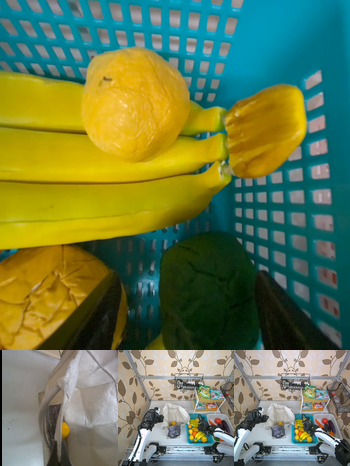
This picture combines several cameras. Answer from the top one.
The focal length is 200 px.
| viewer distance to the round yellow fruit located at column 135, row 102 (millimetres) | 83 |
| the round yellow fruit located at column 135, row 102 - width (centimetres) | 5.0 |
